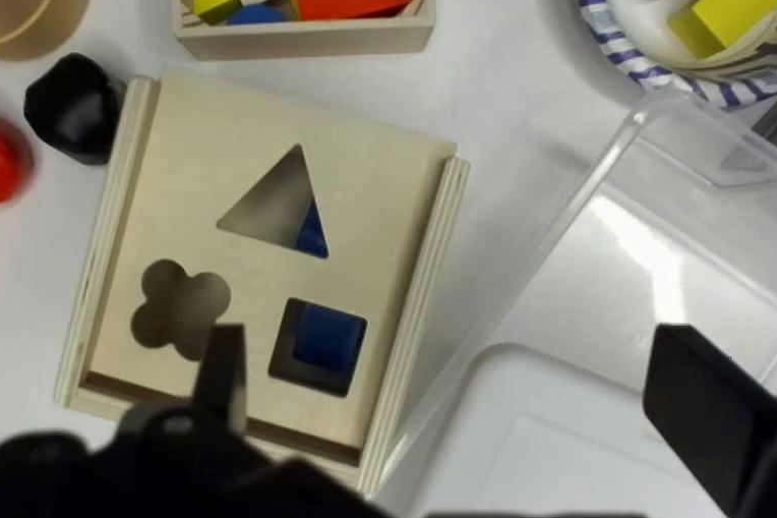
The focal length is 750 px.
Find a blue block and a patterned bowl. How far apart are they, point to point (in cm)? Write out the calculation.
Blue block: pixel (330, 338), depth ≈ 31.4 cm
Patterned bowl: pixel (726, 80), depth ≈ 39.0 cm
Difference across the image ≈ 24.6 cm
Depth difference = 39.0 - 31.4 = 7.6 cm
Total distance = √(difference across the image² + depth difference²) = √(24.6² + 7.6²) = 25.7 cm
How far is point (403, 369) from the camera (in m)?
0.309
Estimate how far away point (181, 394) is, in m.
0.317
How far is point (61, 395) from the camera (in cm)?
30.7
